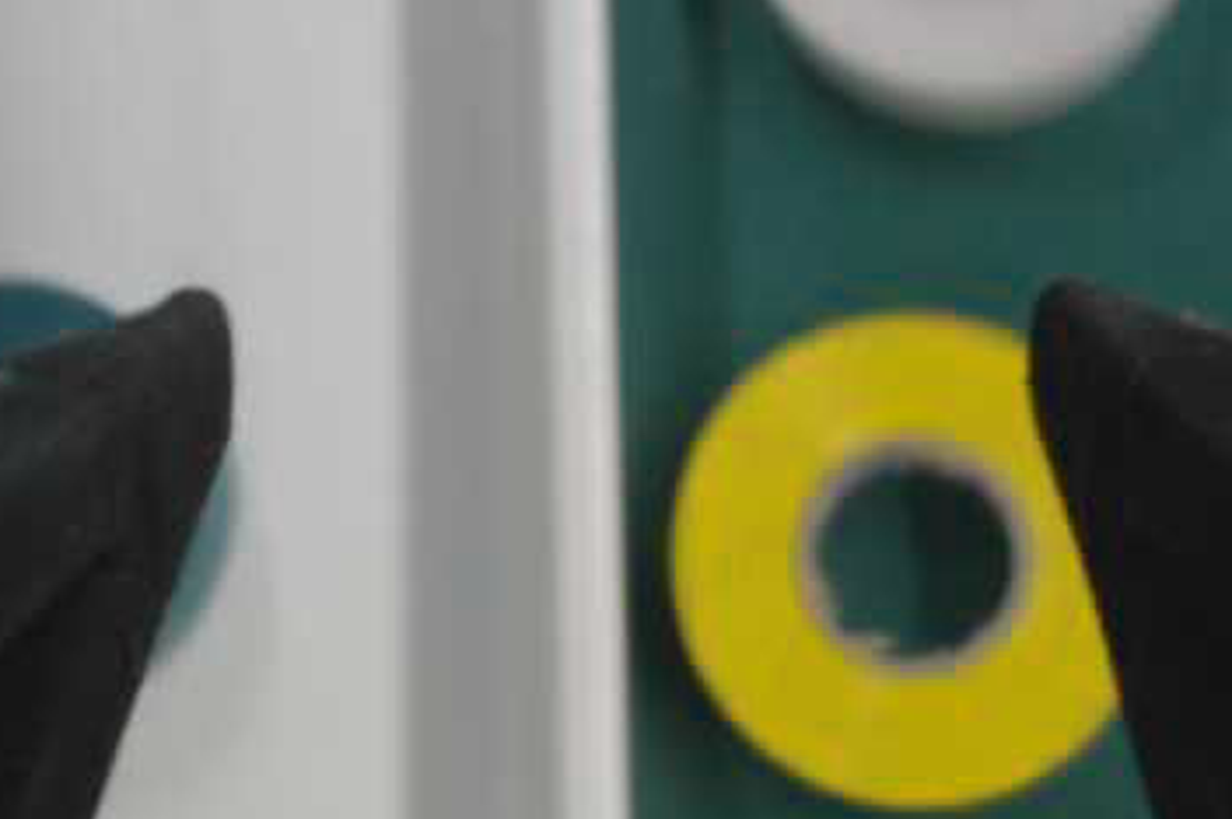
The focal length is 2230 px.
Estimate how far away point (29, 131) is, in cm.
40.1
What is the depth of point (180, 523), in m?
0.16
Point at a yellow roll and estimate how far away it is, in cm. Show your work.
Location: (950, 729)
Edge pixels: (809, 333), (939, 805)
Apparent size = sqrt((939 - 809)^2 + (805 - 333)^2) = 490 px
True size ≈ 7.6 cm
Distance = focal length * true size / apparent size = 2230 * 7.6 / 490 = 34.6 cm
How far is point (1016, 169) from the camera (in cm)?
37.7
